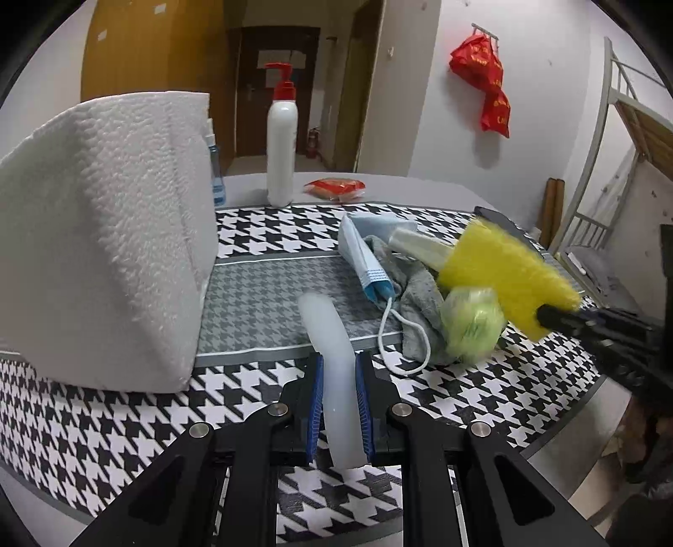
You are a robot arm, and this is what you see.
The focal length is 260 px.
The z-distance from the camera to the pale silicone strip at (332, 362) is 128 millimetres.
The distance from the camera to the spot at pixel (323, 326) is 145 millimetres.
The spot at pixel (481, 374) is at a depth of 174 millimetres.
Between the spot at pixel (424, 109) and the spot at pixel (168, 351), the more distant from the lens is the spot at pixel (424, 109).
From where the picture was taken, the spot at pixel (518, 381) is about 169 millimetres away.
